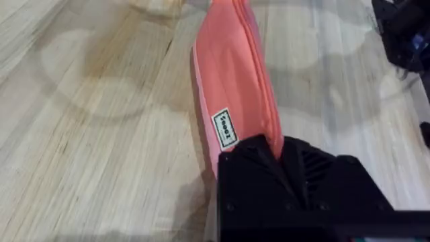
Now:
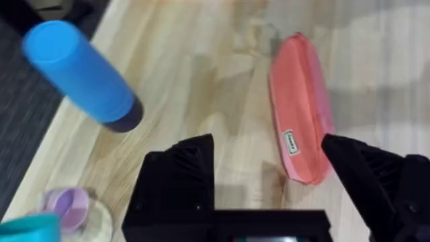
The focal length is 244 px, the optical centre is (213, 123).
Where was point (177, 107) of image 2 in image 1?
[37, 77]
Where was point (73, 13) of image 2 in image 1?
out of view
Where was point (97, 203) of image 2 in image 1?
out of view
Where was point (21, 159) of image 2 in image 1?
out of view
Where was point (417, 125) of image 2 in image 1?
[363, 125]
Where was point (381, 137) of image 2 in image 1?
[329, 137]
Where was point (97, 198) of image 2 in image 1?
out of view
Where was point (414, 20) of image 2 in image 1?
[343, 23]
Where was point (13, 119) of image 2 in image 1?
out of view
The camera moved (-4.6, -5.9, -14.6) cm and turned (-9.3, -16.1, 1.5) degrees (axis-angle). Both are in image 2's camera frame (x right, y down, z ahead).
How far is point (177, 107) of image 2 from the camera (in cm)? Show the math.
Same point in image 1: (37, 77)
Lens distortion: small
Without the rotation = (37, 77) rotated by (9.3, 16.1, -1.5) degrees = (120, 47)
Shift in y = 47 − 107 = -60 px
Pixels from centre = 47 − 123 = -76 px
Depth = (focal length × move down − pixels from centre × move ahead) ÷ shift = (244 × (-5.9) − (-76) × (-14.6)) ÷ (-60) = (-1439.6 − 1109.6) ÷ (-60) = -2549.2 ÷ (-60) = 42.5 cm
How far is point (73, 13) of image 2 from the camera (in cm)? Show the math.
Same point in image 1: out of view, so can't triangulate
Depth by eye ≈ 136.0 cm
